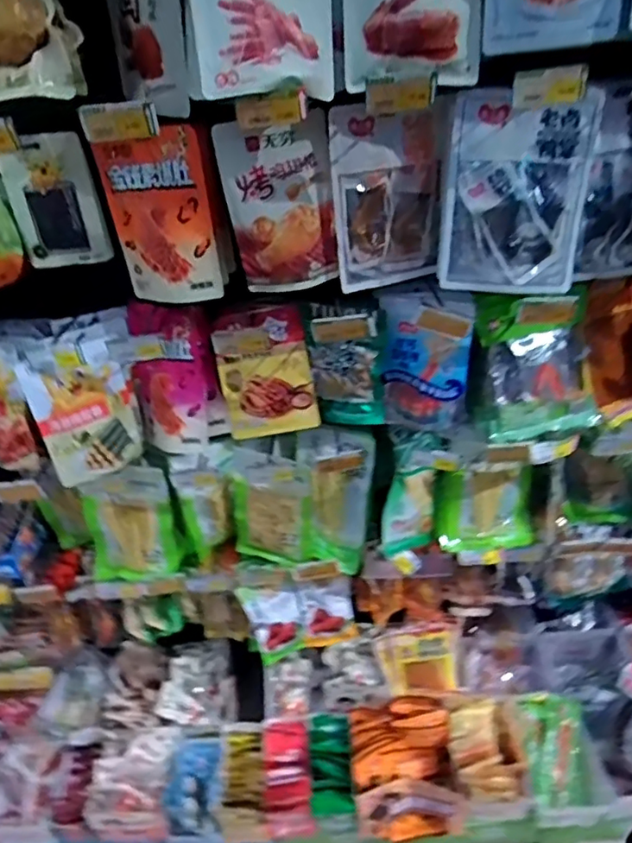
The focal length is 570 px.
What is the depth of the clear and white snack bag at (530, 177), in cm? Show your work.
Edges: (509, 89), (509, 294)
Actual size ≈ 29.7 cm
Size in pixels = 294 - 89 = 205 px
Distance from the camera = focal length * actual size / size in pixels = 570 * 29.7 / 205 = 82.6 cm
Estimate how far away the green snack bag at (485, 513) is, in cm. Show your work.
Edges: (435, 509), (529, 509)
Actual size ≈ 18.3 cm
Size in pixels = 529 - 435 = 94 px
Distance from the camera = focal length * actual size / size in pixels = 570 * 18.3 / 94 = 111.0 cm
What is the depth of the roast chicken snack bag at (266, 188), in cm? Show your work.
Edges: (268, 130), (294, 291)
Actual size ≈ 24.8 cm
Size in pixels = sqrt((294 - 268)^2 + (291 - 130)^2) = 163 px
Distance from the camera = focal length * actual size / size in pixels = 570 * 24.8 / 163 = 86.7 cm
